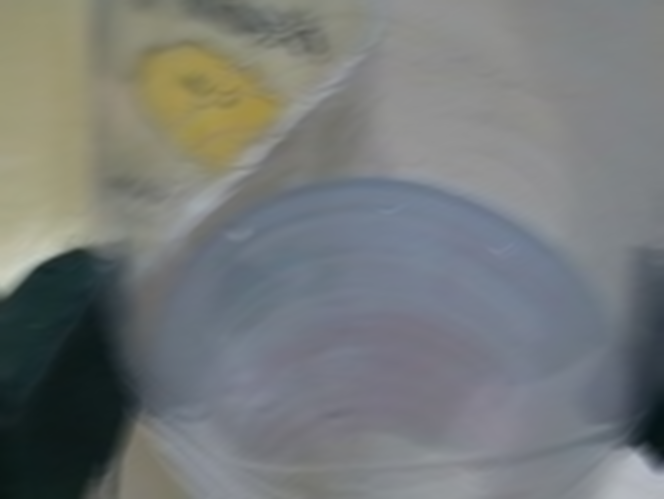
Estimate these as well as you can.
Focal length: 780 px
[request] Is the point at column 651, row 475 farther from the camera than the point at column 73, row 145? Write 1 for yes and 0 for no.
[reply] 0
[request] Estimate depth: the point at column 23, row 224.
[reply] 34.2 centimeters
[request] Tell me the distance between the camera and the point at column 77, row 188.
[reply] 36.3 centimeters
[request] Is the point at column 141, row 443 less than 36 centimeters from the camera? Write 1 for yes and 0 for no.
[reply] 1
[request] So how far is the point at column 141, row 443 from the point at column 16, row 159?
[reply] 15.6 centimeters
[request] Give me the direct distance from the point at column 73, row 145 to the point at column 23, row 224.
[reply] 4.2 centimeters
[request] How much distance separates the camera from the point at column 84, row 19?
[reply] 32.2 centimeters
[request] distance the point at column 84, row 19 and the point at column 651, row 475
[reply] 28.5 centimeters
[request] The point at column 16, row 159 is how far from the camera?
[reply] 32.8 centimeters
